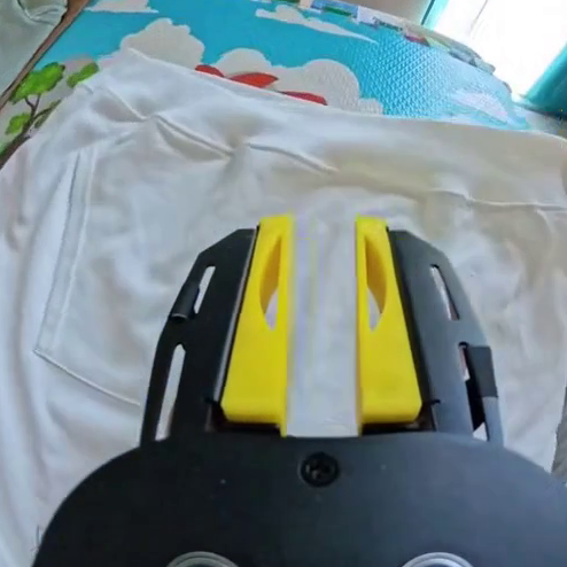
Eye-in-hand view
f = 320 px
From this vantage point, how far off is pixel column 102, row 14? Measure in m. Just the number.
0.334
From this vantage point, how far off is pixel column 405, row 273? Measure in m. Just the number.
0.090
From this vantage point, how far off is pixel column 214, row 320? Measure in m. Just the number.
0.085
